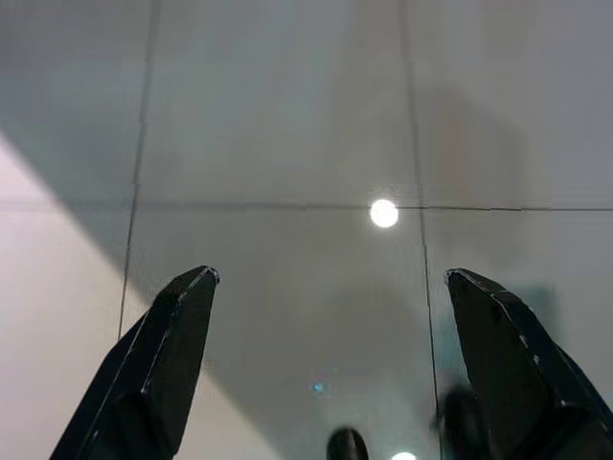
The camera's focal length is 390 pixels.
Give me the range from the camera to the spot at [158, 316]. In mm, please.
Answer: The camera is 84 mm from the spot at [158, 316].
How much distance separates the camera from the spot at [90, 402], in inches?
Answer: I'd say 2.7 in.
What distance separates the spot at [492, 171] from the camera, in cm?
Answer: The camera is 83.8 cm from the spot at [492, 171].
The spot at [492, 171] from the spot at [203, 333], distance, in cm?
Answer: They're about 86.1 cm apart.
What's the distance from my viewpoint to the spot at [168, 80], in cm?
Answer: Maybe 84.6 cm.
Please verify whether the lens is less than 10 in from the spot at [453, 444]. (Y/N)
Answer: N
